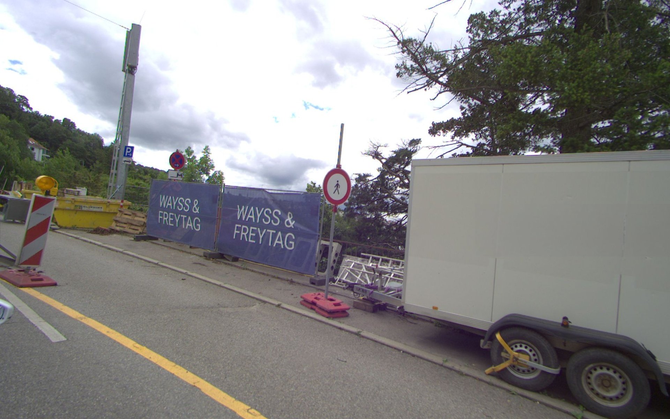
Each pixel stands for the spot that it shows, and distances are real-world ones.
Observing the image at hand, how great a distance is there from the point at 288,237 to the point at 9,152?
50007 millimetres

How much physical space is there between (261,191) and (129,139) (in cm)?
1149

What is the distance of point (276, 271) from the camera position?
8609 mm

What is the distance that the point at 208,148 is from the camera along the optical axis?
52.0 ft

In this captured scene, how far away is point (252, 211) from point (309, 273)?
2.31 metres

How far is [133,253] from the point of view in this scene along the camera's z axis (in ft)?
29.0

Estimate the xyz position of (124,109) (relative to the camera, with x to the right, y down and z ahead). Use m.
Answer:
(-9.95, -4.95, 16.16)

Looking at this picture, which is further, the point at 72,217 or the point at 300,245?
the point at 72,217

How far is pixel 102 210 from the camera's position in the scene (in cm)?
1275

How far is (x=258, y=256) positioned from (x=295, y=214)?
1.55m

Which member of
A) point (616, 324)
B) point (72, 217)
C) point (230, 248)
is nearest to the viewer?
point (616, 324)

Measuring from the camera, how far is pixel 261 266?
29.3 ft

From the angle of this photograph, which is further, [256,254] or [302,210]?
[256,254]

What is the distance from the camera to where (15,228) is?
1092cm

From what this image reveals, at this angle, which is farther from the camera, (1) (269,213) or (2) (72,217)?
(2) (72,217)

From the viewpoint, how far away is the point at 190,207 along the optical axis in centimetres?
1008

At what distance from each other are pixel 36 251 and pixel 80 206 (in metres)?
8.53

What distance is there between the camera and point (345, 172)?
5711 mm

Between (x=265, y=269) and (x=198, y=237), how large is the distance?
104 inches

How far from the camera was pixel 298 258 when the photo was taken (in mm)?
7871

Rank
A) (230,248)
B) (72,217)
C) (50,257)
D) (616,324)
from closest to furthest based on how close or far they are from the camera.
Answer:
(616,324)
(50,257)
(230,248)
(72,217)

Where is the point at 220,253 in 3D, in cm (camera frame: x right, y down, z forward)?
(-319, 92, 943)

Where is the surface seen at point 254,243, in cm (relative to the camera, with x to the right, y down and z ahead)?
(-204, 59, 861)
